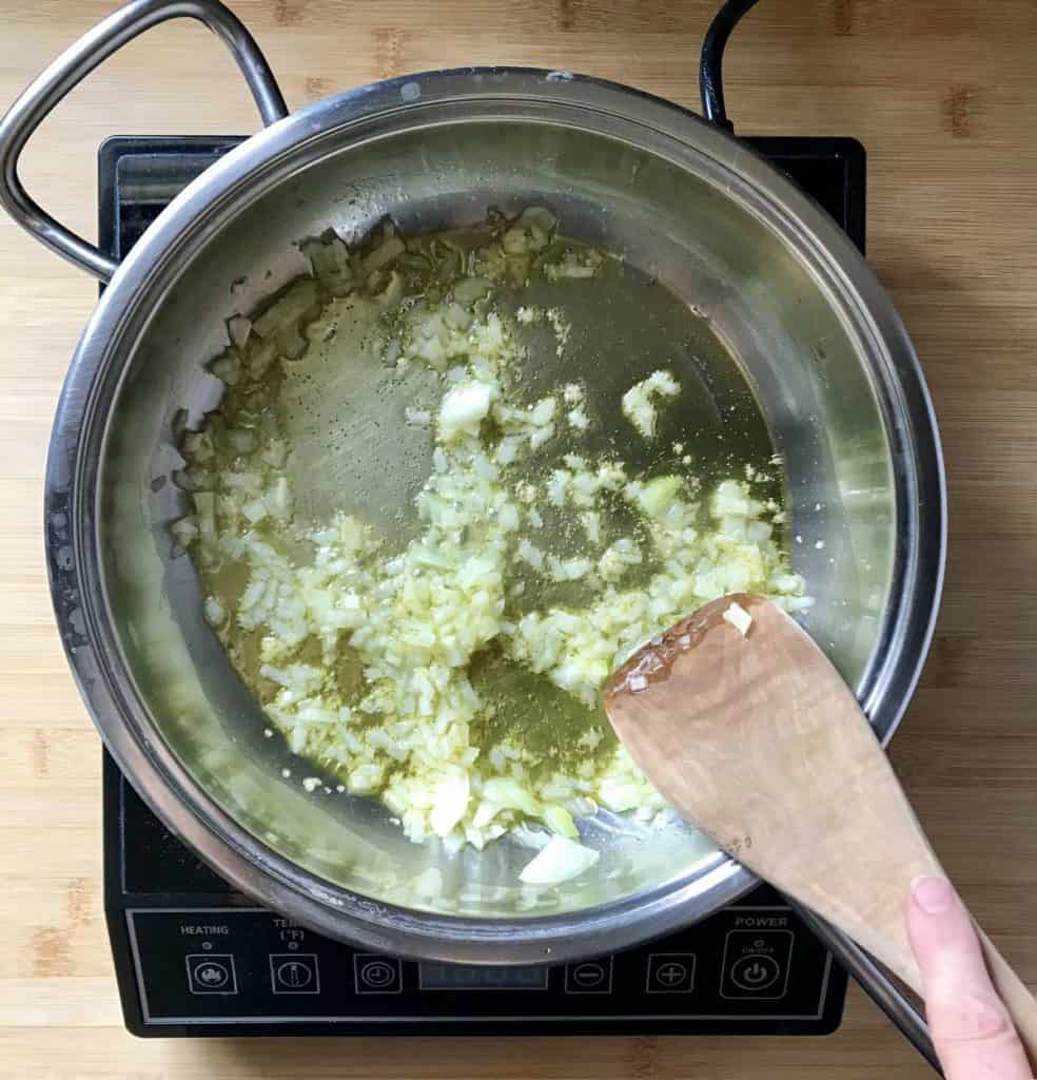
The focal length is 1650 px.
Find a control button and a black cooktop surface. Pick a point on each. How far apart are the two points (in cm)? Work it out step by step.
Control button: pixel (757, 964), depth ≈ 61.5 cm
Black cooktop surface: pixel (376, 992), depth ≈ 61.3 cm
Gap in the image plane ≈ 14.1 cm
Depth gap = 61.5 − 61.3 = 0.2 cm
Distance = √(gap in the image plane² + depth gap²) = √(14.1² + 0.2²) = 14.1 cm
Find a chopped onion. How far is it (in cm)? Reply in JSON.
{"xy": [559, 862], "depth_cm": 61.3}
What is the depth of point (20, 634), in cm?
63.1
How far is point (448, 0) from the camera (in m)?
0.643
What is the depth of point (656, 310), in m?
0.662
